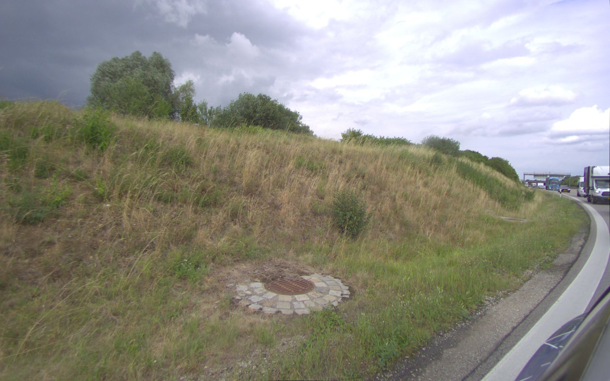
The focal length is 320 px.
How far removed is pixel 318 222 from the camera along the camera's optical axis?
783 cm

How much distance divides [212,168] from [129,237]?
10.1 feet

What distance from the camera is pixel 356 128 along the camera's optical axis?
43.3m

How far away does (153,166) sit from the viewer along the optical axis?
23.1 feet

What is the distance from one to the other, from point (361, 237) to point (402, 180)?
6713 millimetres

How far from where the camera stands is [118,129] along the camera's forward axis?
765 cm

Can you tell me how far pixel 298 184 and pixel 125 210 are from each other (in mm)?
4832

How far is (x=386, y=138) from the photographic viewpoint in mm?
38828

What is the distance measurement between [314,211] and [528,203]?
78.6 feet

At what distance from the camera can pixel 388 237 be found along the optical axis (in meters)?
8.20

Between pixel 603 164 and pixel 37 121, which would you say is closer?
pixel 37 121

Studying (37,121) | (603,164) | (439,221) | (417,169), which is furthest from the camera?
(603,164)

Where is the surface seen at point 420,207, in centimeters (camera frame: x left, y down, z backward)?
(-453, 74, -1199)

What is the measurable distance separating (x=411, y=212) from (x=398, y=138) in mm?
29398

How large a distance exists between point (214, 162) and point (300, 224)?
109 inches

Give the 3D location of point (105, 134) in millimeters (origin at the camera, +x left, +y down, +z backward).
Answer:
(4335, -1119, -7013)

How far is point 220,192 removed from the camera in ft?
23.5

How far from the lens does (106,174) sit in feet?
20.4

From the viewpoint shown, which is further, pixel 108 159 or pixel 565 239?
pixel 565 239

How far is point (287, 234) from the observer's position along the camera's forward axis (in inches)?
274

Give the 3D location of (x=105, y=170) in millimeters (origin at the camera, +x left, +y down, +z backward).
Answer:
(3927, -327, -6330)

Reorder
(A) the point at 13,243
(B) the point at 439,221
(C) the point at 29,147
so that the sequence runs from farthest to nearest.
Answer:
(B) the point at 439,221 → (C) the point at 29,147 → (A) the point at 13,243
